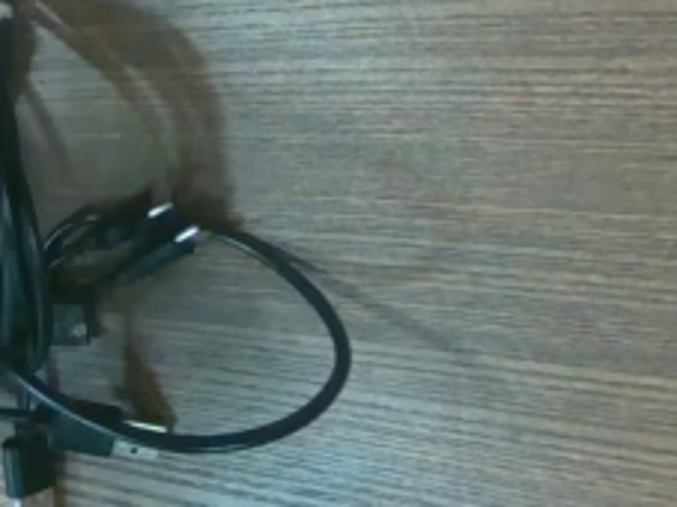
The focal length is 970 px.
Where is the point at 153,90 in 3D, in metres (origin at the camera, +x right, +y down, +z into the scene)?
(-0.045, -0.039, 0.231)

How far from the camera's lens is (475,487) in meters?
0.223

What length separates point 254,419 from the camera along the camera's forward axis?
243 millimetres

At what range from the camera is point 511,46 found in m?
0.194

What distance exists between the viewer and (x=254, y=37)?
21.7 cm

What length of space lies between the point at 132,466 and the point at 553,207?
0.137 m

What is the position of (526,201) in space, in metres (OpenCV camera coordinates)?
(0.038, -0.011, 0.201)

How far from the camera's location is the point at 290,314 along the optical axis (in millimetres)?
231

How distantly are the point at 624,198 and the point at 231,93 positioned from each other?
90 millimetres

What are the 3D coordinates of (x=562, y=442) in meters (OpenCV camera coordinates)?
(0.047, 0.040, 0.211)

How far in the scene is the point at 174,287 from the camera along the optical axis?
0.243 metres

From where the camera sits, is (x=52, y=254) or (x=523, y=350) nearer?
(x=523, y=350)

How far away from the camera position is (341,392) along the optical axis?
23.1 cm

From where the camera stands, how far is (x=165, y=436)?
24.9 cm

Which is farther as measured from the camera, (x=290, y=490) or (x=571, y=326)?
(x=290, y=490)

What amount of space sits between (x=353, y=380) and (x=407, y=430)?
1.7 cm

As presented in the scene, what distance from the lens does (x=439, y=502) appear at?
8.94 inches

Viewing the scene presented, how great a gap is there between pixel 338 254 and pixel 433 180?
29 millimetres

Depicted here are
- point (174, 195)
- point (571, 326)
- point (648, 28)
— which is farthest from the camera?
point (174, 195)

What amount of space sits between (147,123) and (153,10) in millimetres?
28

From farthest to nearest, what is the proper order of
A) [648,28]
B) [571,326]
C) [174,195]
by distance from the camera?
[174,195] → [571,326] → [648,28]

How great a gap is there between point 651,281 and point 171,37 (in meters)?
0.120
